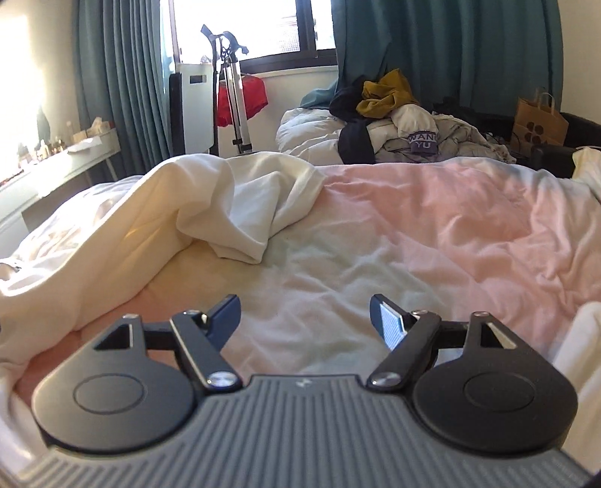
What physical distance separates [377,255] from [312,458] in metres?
0.28

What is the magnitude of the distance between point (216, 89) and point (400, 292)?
3.672 ft

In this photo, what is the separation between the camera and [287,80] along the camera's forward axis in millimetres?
1335

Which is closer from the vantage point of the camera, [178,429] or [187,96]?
[178,429]

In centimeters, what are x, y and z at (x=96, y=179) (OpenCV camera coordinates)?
(-152.7, -36.3, 160.7)

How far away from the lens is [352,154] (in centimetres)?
91.7

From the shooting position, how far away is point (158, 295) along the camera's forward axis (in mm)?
259

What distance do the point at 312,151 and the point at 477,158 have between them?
1.987ft

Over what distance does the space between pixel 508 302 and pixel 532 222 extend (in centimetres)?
17.1

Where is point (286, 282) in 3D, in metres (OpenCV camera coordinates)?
(-0.019, 0.054, 0.285)

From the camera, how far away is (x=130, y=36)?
1.18 metres

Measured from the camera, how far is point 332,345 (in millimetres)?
207

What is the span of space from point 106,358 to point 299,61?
1.61 meters

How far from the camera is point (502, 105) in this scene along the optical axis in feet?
3.80

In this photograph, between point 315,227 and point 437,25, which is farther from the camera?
point 437,25

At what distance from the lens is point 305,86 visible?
1.34m

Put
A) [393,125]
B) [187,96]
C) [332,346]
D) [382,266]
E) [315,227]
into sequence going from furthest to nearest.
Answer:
1. [393,125]
2. [187,96]
3. [315,227]
4. [382,266]
5. [332,346]

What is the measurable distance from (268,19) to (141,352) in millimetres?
1786

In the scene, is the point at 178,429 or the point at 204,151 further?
the point at 204,151

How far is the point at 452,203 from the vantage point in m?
0.34

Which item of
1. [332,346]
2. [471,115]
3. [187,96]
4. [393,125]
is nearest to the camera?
[332,346]

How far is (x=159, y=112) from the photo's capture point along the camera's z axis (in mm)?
1409

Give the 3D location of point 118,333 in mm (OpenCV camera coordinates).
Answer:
(-59, 33, 69)
